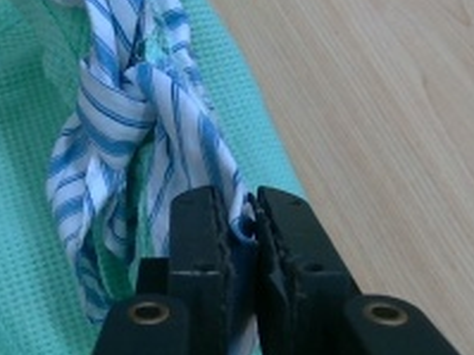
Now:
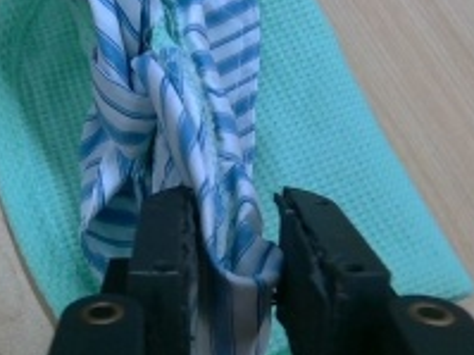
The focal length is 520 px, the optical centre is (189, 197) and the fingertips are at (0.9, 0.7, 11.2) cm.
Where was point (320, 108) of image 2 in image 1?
[246, 154]
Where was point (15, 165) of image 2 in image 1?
out of view
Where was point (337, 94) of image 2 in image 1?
[261, 142]
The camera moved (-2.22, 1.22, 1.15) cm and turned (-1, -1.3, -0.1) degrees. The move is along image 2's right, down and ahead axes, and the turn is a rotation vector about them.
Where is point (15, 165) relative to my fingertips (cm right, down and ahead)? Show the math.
Match in image 1: out of view, so can't triangulate
Depth by eye ≈ 15.2 cm
Right of the camera = (x - centre x) * depth / focal length = (15 - 189) * 15.2 / 520 = -5.1 cm
Down from the camera = (y - centre y) * depth / focal length = (165 - 197) * 15.2 / 520 = -0.9 cm
From the fingertips = (right, down, depth) - fingertips = (-5.1, -0.9, 15.2) - (0.9, 0.7, 11.2) = (-6.0, -1.6, 4.0) cm
If I closed now, would that point be between the fingertips? no
